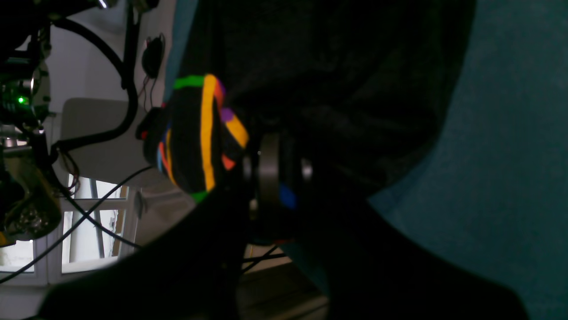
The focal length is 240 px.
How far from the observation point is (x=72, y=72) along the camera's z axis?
1.32m

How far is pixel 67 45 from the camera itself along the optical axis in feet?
4.22

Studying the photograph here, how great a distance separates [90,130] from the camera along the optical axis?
1.14 metres

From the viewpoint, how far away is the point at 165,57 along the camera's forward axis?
0.60m

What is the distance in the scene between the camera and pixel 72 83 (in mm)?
1338

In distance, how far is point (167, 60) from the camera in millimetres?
571

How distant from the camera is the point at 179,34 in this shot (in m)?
0.48

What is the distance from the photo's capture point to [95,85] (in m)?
1.38

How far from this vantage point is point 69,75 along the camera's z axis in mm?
1323
